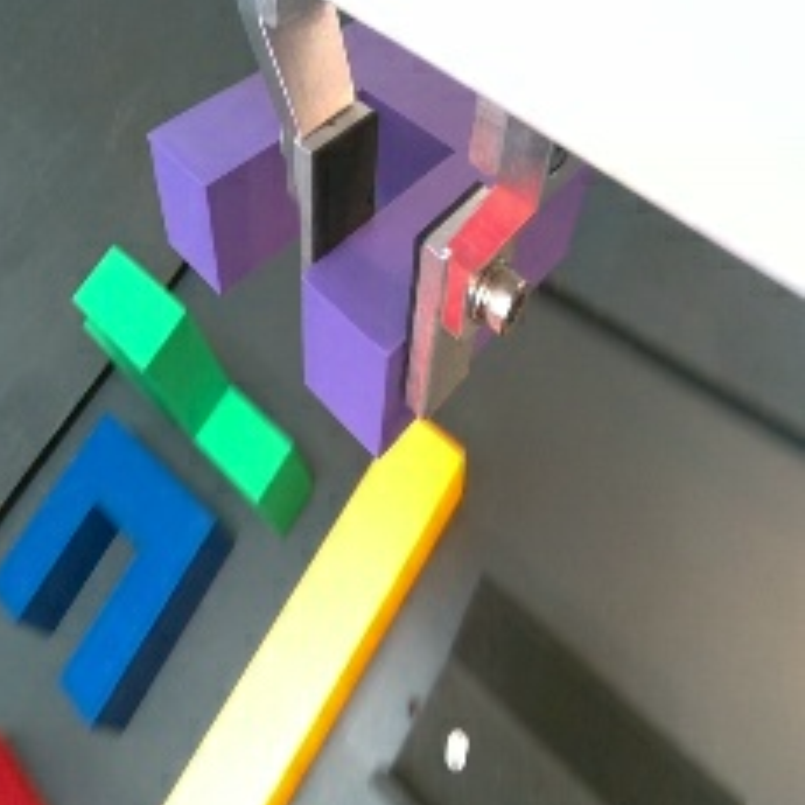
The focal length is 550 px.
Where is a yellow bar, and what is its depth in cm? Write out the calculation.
Location: (250, 764)
Endpoints: (267, 634), (351, 684)
Size in the image = √((351 - 267)² + (684 - 634)²) = 98 px
Real size ≈ 4.5 cm
Distance = focal length × real size / size in the image = 550 × 4.5 / 98 = 25.3 cm
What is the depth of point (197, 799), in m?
0.249
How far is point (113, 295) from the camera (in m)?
0.274
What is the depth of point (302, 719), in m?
0.252
